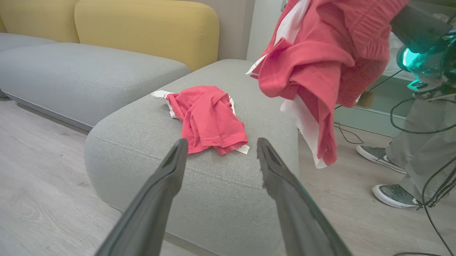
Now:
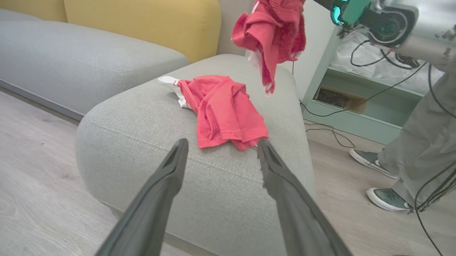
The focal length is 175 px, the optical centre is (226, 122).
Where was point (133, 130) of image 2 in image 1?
[129, 141]
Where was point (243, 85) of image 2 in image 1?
[225, 94]
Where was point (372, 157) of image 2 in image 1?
[379, 153]
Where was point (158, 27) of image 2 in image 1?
[159, 41]
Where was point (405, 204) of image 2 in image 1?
[414, 200]
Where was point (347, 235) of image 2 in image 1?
[347, 233]
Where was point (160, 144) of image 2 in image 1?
[151, 152]
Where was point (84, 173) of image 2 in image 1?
[93, 180]
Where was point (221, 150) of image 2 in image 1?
[204, 156]
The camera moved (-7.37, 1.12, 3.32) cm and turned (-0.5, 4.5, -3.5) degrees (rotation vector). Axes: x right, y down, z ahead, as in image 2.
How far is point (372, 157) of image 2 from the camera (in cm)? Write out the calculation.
In image 1: (379, 153)
Lens distortion: too large to triangulate
Depth ≈ 101.6 cm
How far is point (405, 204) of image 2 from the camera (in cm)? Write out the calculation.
In image 1: (414, 200)
Lens distortion: too large to triangulate
Depth ≈ 72.6 cm
